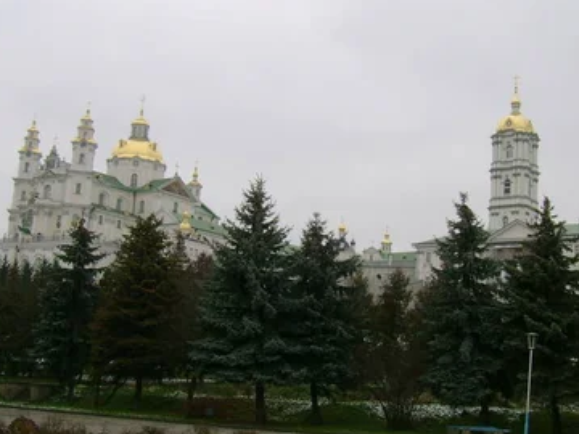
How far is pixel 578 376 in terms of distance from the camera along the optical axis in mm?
24398

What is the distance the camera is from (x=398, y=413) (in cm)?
2664

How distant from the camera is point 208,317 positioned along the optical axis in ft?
93.2

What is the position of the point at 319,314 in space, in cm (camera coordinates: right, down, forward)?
(105, 341, 2810)

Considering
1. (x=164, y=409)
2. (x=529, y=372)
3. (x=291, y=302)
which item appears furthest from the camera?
(x=164, y=409)

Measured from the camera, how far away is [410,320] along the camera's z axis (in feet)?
124

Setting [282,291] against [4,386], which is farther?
[4,386]

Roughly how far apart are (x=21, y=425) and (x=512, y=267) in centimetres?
1730

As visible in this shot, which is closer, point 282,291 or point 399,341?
point 282,291

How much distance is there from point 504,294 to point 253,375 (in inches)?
350

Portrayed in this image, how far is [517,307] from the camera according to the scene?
25.6 m

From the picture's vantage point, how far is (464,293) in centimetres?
2655

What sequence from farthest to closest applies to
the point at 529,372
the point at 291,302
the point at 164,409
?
1. the point at 164,409
2. the point at 291,302
3. the point at 529,372

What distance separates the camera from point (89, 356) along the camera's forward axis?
35.0 meters

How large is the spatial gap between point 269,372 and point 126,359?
22.4 ft

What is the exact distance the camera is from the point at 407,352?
2749 cm

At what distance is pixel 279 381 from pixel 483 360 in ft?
22.6

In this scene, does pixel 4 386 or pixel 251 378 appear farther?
pixel 4 386

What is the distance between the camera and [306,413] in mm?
30728

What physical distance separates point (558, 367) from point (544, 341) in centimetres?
90

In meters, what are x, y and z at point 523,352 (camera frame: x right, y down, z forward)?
(7.58, 4.41, 25.80)

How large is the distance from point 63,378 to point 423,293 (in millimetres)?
17057

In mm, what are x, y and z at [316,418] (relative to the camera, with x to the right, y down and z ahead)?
(953, 7212, 28701)
